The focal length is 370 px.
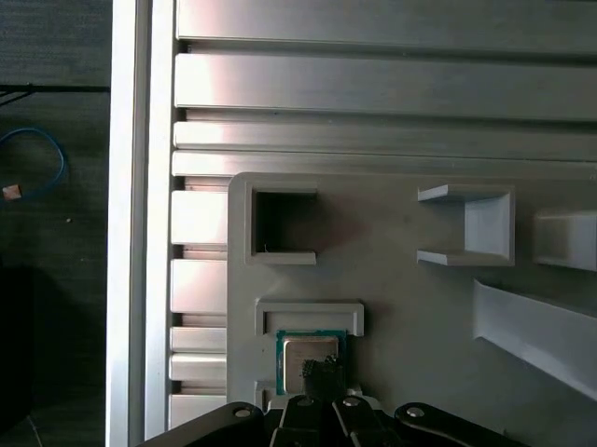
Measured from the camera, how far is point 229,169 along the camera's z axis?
216 millimetres

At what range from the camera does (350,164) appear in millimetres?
218

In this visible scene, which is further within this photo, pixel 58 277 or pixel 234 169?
pixel 58 277

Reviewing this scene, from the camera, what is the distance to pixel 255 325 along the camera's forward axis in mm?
197

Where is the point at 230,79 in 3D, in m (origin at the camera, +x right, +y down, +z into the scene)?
(-0.039, -0.087, 0.215)

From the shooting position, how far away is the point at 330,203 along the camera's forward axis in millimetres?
210

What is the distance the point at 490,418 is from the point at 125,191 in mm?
251

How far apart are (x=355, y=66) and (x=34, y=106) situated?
3.932 ft

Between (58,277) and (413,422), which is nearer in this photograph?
(413,422)

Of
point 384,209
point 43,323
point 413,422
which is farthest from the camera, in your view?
point 43,323

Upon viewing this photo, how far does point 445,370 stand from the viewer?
0.213 metres

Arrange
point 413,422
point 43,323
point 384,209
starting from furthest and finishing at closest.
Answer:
point 43,323, point 384,209, point 413,422

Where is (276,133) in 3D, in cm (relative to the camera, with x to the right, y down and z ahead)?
(-1.2, -5.6, 21.7)

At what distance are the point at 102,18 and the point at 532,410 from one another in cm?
132.0

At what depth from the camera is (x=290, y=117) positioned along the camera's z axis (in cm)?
21.8

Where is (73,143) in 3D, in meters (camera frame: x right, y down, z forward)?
(-0.652, -0.247, 1.066)

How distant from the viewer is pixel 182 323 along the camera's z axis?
0.220 meters

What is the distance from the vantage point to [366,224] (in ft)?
0.691

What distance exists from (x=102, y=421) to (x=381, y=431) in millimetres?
1248

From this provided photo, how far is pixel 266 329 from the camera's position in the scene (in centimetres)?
20.1

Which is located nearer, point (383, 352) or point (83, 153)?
point (383, 352)

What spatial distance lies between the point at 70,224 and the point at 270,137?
1.064 metres

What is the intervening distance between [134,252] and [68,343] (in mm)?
1067
